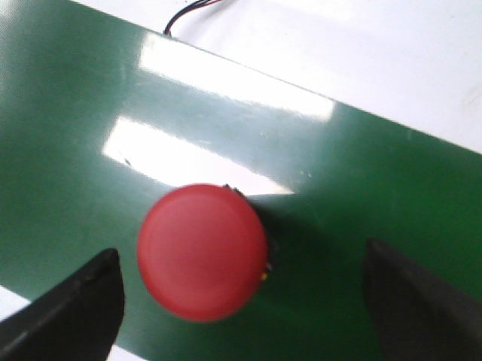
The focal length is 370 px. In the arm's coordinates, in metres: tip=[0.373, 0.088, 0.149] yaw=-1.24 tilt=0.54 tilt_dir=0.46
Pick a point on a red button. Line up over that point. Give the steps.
Red button: pixel (203, 247)
Going straight down, the gripper lands at: (248, 273)
Gap right in the image ≈ -0.012 m
Gap up in the image ≈ 0.009 m
Image right, in the arm's axes = (cos(yaw), sin(yaw)) = (cos(-1.24), sin(-1.24)) = (0.325, -0.946)
Image up, in the arm's axes = (-sin(yaw), cos(yaw)) = (0.946, 0.325)
Move = gap right × image right + gap up × image up = -0.012 × (0.325, -0.946) + 0.009 × (0.946, 0.325) = (0.005, 0.014) m
Target = tip + move = (0.373, 0.088) + (0.005, 0.014) = (0.378, 0.102) m
Distance to move = √(0.005² + 0.014²) = 0.015 m
Lined up already (within 0.02 m)? 0.015 < 0.02, so yes
